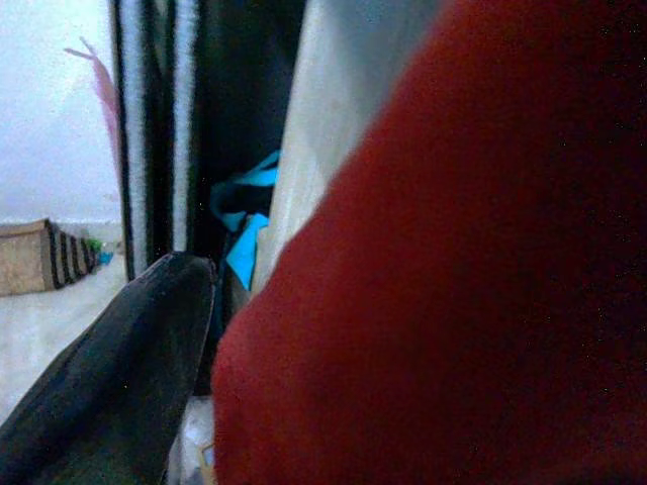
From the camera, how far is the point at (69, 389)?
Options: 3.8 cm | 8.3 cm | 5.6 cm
5.6 cm
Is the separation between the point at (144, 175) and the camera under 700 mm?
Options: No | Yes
Yes
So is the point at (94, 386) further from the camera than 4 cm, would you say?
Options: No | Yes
Yes
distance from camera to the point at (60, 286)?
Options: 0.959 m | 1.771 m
0.959 m
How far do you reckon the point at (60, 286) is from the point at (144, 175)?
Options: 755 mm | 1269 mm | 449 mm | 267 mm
755 mm
